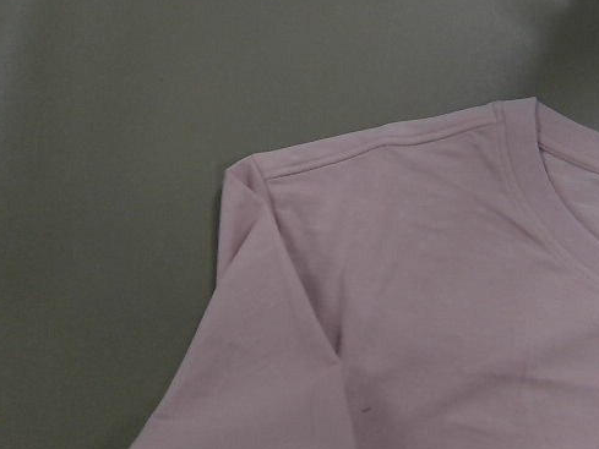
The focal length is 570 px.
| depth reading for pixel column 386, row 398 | 0.244 meters |
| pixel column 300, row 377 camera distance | 0.247 meters |
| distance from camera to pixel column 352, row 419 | 0.241 meters |
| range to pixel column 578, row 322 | 0.257 meters |
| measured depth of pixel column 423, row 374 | 0.248 meters |
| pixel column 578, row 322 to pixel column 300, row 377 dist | 0.130 meters |
